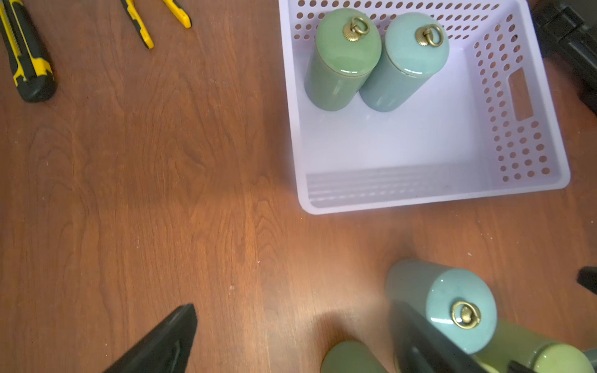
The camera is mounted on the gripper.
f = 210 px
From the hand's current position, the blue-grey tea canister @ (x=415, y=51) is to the right.
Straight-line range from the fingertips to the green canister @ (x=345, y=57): twenty-four centimetres.
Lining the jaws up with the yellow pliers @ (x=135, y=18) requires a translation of twenty-two centimetres to the left and sixteen centimetres up.
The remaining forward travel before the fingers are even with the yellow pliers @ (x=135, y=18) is thirty centimetres.
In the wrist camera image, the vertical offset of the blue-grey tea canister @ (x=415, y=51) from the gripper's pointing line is eleven centimetres up.
